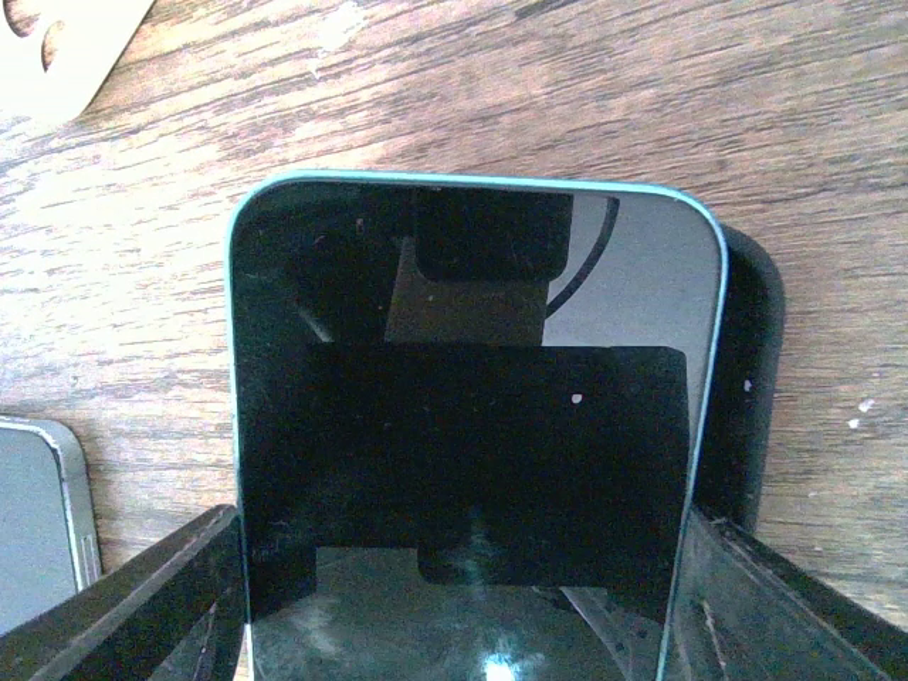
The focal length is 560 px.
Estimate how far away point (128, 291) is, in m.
0.146
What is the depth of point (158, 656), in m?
0.069
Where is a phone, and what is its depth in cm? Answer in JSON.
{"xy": [451, 344], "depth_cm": 8.6}
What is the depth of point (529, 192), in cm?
8.2
